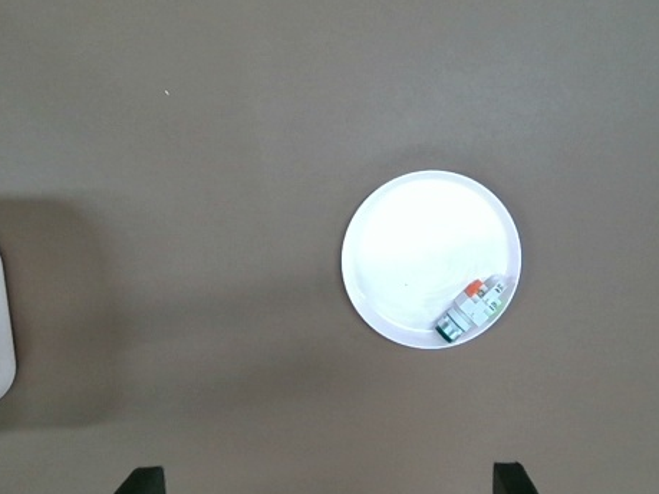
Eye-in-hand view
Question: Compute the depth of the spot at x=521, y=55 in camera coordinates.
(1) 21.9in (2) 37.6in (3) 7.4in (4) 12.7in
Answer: 1

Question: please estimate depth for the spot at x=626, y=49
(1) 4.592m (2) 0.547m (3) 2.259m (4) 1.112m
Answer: 2

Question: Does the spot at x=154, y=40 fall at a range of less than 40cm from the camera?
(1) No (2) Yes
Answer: 1

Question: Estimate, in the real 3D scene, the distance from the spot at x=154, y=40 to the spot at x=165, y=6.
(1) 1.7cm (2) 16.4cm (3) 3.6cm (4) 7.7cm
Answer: 3

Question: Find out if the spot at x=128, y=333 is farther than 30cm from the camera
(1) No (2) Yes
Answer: 2

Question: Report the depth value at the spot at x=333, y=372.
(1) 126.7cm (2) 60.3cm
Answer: 2

